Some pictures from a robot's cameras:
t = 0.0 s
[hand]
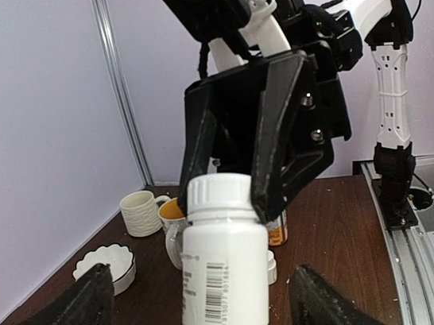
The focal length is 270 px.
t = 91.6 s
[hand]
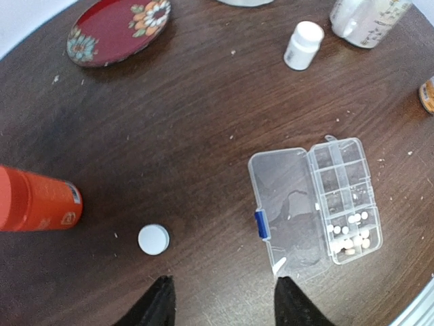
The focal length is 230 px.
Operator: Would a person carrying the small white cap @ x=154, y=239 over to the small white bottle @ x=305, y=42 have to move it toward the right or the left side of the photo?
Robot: right
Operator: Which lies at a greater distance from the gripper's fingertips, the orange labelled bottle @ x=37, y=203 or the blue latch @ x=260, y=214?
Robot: the orange labelled bottle
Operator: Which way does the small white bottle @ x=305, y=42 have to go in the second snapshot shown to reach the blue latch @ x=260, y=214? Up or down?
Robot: down
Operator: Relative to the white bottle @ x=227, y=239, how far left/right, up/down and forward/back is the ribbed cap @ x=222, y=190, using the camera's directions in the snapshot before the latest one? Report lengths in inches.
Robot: left 0.0 in; up 0.6 in; forward 0.3 in
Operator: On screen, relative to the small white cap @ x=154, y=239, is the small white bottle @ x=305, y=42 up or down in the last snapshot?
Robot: up
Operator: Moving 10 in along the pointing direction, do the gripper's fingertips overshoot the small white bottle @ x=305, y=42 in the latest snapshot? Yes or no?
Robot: yes
